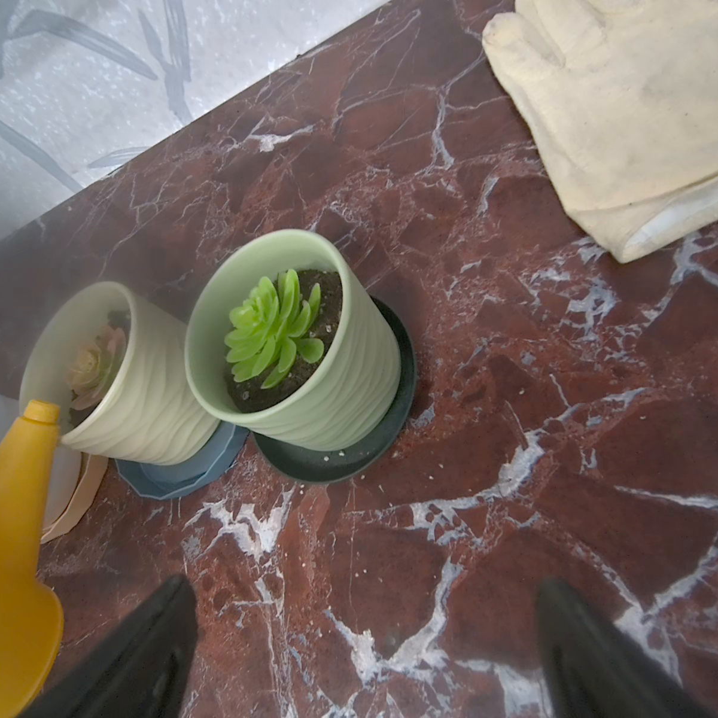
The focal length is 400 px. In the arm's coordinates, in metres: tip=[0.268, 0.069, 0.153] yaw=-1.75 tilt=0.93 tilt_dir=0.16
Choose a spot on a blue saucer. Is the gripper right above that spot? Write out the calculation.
Blue saucer: pixel (159, 482)
Spot straight below the gripper: (477, 563)
Gap right in the picture ~ -0.238 m
Gap up in the picture ~ 0.049 m
Picture right, in the arm's axes = (cos(yaw), sin(yaw)) = (cos(-1.75), sin(-1.75)) = (-0.178, -0.984)
Picture up, in the arm's axes = (-sin(yaw), cos(yaw)) = (0.984, -0.178)
Move = gap right * picture right + gap up * picture up = -0.238 * (-0.178, -0.984) + 0.049 * (0.984, -0.178) = (0.091, 0.225) m
Goal = tip + move = (0.268, 0.069) + (0.091, 0.225) = (0.359, 0.294) m
Length of the move = sqrt(0.091**2 + 0.225**2) = 0.243 m
Lined up (within 0.02 m)? 0.243 >= 0.02, so no
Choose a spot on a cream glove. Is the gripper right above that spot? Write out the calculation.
Cream glove: pixel (682, 113)
Spot straight below the gripper: (477, 563)
Gap right in the picture ~ 0.149 m
Gap up in the picture ~ 0.238 m
Picture right, in the arm's axes = (cos(yaw), sin(yaw)) = (cos(-1.75), sin(-1.75)) = (-0.178, -0.984)
Picture up, in the arm's axes = (-sin(yaw), cos(yaw)) = (0.984, -0.178)
Move = gap right * picture right + gap up * picture up = 0.149 * (-0.178, -0.984) + 0.238 * (0.984, -0.178) = (0.208, -0.189) m
Goal = tip + move = (0.268, 0.069) + (0.208, -0.189) = (0.476, -0.120) m
Length of the move = sqrt(0.208**2 + (-0.189)**2) = 0.281 m
Lined up (within 0.02 m)? 0.281 >= 0.02, so no
